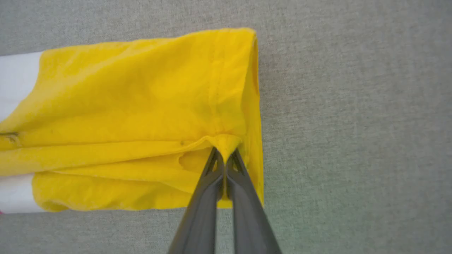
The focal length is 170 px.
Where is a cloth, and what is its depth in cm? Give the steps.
Location: (121, 119)
Edge pixels: (125, 42), (133, 210)
Size in pixels = √((133 − 125)² + (210 − 42)²) = 168 px
Real size ≈ 9.8 cm
Depth = focal length × real size ÷ size in pixels = 170 × 9.8 ÷ 168 = 9.9 cm
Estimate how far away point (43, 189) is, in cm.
10.2
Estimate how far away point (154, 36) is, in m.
0.117
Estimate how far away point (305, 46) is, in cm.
10.5
